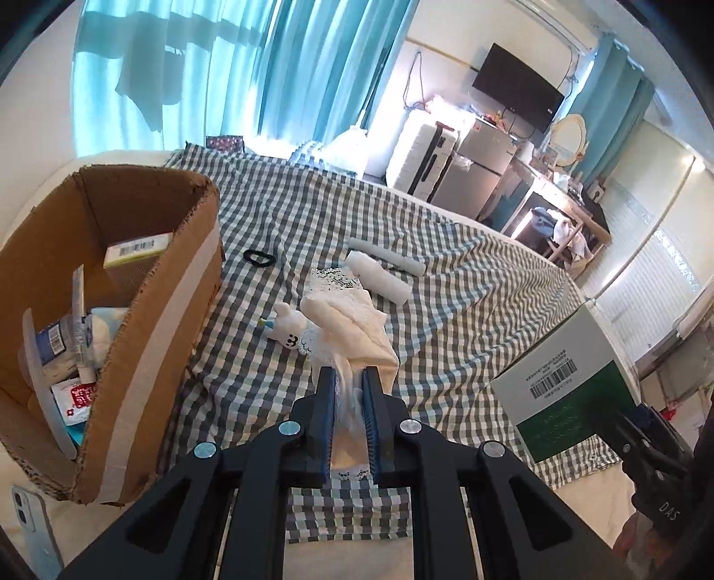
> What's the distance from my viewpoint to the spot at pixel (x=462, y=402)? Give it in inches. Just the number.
12.3
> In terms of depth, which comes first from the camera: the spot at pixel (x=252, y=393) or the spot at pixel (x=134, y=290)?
spot at pixel (x=134, y=290)
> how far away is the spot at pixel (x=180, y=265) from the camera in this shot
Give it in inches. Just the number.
7.0
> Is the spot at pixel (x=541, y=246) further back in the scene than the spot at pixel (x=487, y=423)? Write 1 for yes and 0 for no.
1
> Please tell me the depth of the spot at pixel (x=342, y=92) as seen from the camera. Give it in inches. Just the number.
61.4
